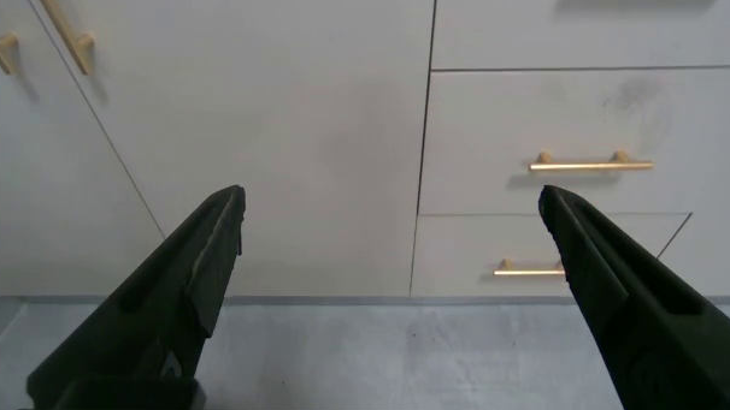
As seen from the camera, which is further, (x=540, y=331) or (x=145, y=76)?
(x=540, y=331)

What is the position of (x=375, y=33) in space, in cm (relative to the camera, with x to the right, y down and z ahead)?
(1.0, -16.0, 36.5)

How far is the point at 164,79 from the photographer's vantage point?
1.327 ft

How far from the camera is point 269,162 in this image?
472mm

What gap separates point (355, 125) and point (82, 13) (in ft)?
0.902

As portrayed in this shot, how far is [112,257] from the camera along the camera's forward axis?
609mm

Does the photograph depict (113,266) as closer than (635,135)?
No

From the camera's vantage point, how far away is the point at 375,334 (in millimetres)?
694

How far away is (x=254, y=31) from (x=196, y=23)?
53 millimetres

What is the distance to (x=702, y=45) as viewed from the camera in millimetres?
375

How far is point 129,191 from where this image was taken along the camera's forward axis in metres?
0.512

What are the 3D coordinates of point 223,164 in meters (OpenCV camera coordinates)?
(-0.170, -0.050, 0.477)

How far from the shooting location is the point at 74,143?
0.463 m

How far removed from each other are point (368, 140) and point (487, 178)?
6.11 inches

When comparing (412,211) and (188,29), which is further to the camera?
(412,211)

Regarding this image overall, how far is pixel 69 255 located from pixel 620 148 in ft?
2.573

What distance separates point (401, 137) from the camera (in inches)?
17.39
